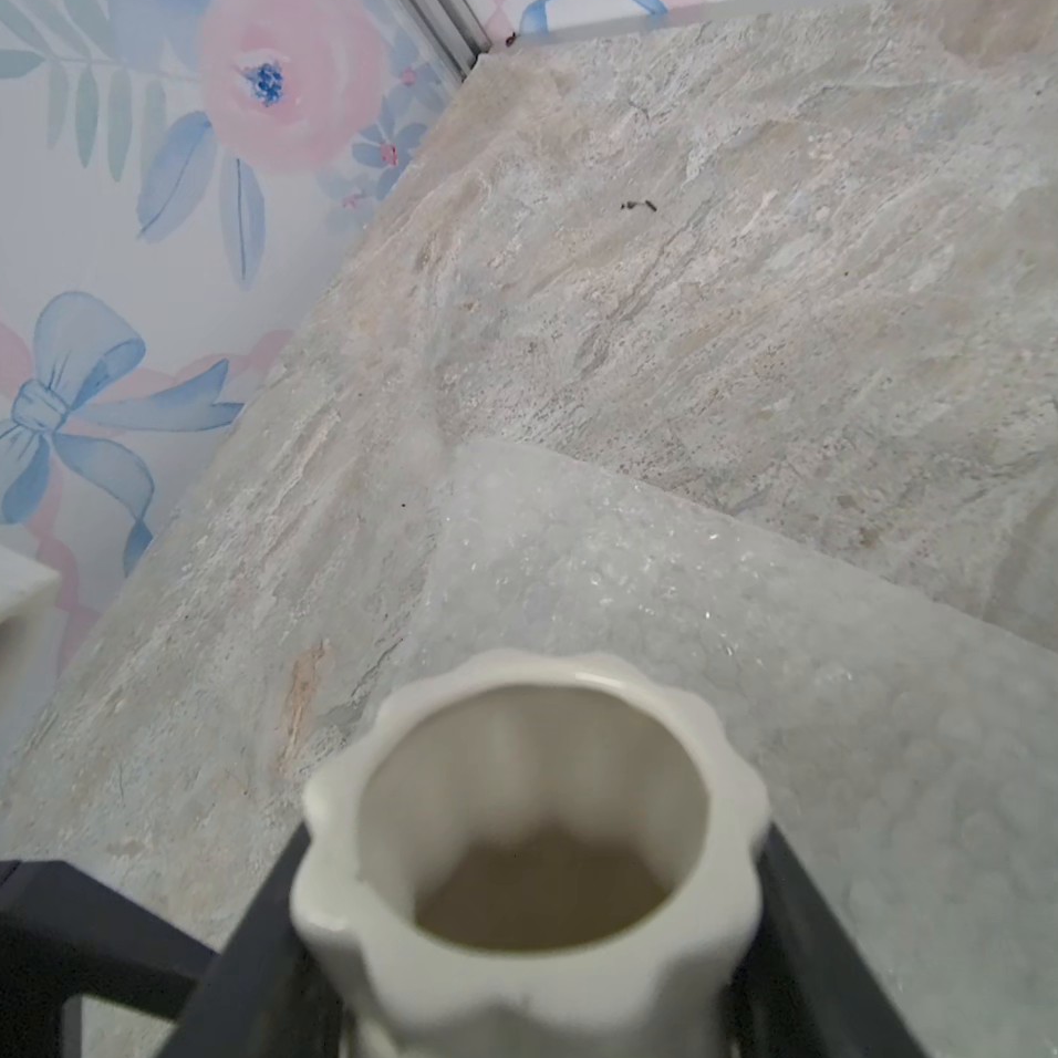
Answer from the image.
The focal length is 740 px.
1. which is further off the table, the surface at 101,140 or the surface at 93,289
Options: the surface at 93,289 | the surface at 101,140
the surface at 101,140
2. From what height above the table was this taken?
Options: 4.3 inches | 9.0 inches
9.0 inches
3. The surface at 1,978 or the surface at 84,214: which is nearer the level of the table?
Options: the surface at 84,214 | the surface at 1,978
the surface at 84,214
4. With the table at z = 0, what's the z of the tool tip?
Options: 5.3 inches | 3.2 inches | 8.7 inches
5.3 inches
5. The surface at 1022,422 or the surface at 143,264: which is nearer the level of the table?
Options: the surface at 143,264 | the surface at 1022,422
the surface at 1022,422
